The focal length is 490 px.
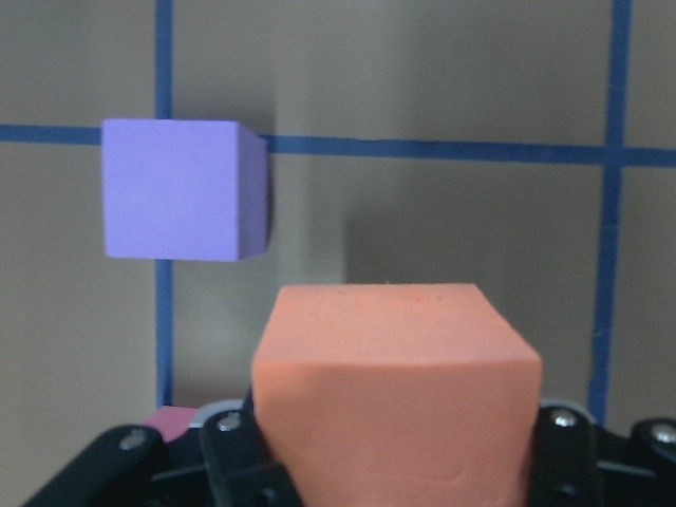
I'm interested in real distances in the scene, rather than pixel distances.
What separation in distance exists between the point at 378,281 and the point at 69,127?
7.51 inches

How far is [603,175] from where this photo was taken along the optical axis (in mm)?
258

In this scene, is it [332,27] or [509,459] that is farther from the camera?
[332,27]

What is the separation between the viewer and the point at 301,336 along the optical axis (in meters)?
0.118

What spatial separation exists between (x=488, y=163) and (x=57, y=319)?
0.253 metres

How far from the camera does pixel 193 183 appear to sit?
213mm

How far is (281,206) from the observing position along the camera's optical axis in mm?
262

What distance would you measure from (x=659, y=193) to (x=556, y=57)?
8.9 centimetres

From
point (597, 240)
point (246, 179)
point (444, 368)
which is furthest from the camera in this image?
point (597, 240)

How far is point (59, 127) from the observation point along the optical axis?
270 millimetres

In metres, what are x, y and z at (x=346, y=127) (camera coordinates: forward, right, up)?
(0.263, 0.002, 0.067)

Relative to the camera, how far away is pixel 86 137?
27.0cm

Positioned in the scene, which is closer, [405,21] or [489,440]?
[489,440]

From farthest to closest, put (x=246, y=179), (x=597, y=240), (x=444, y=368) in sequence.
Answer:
(x=597, y=240) > (x=246, y=179) > (x=444, y=368)

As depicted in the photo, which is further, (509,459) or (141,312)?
(141,312)

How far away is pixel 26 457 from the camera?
0.911ft

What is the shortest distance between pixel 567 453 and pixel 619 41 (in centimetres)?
24.2

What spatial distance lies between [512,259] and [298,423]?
17.9 cm

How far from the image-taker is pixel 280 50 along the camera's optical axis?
26.4 centimetres

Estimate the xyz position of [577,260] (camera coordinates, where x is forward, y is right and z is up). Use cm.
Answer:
(25.4, 12.2, -0.4)

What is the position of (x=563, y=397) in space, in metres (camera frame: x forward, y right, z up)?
(0.257, 0.116, -0.076)

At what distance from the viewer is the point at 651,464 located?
9.9 centimetres

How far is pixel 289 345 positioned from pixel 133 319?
19.3cm
